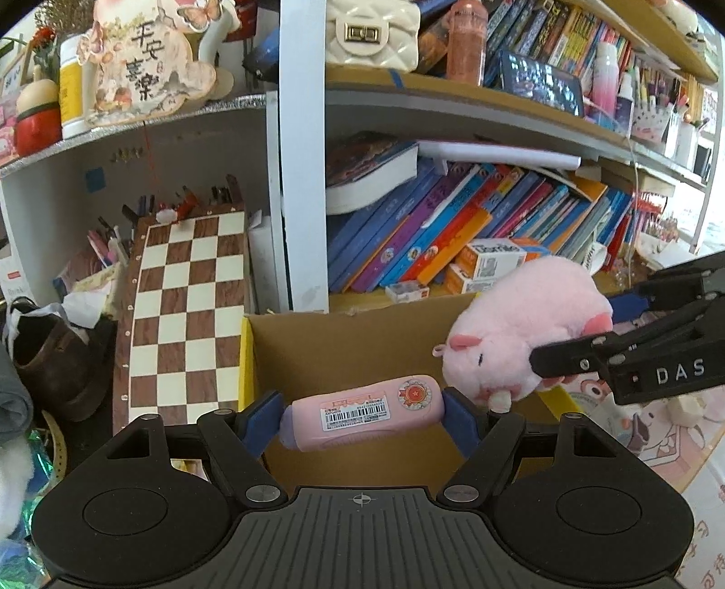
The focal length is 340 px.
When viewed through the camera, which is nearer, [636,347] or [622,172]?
[636,347]

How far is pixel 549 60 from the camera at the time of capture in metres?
0.33

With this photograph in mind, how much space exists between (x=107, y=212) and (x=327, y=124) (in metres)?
0.44

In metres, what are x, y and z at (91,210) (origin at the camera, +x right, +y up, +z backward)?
(-0.510, 0.192, -0.459)

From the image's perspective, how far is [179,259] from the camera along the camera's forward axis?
32.7 cm

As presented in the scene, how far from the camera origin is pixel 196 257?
331 mm

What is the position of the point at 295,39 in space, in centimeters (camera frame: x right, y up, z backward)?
(-5.7, 22.8, -21.0)

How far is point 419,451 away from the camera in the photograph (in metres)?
0.30

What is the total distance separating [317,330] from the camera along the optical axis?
0.31 m

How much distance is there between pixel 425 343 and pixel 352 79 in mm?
276

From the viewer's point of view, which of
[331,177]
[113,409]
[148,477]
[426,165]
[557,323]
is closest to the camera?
[148,477]

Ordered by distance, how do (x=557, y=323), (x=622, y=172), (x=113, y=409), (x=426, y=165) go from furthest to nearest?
1. (x=622, y=172)
2. (x=426, y=165)
3. (x=113, y=409)
4. (x=557, y=323)

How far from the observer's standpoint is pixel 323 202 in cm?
30.2

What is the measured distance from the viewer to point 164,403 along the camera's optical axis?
0.851 ft

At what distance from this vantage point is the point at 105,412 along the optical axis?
9.89 inches

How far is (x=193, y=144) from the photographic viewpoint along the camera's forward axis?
0.47 metres

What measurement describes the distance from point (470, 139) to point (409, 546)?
0.64 metres

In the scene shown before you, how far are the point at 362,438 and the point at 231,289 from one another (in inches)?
9.52

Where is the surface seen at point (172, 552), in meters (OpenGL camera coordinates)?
(-0.032, -0.040, -0.039)

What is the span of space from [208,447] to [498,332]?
150 mm

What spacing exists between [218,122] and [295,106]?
1.055 ft

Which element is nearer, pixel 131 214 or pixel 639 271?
pixel 131 214

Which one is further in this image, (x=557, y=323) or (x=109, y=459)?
(x=557, y=323)
